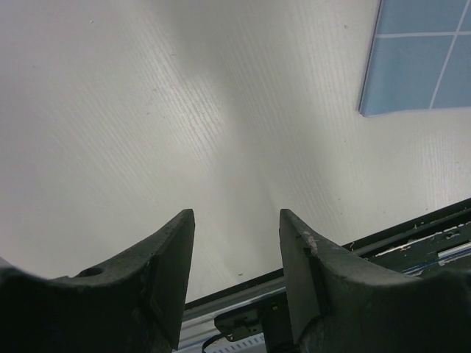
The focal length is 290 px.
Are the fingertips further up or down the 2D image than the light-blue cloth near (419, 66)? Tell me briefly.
The fingertips are further down in the 2D image.
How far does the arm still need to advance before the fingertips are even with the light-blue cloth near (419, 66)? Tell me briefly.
Approximately 17 cm.
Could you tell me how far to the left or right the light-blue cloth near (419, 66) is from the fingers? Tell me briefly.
17 cm to the right, roughly.
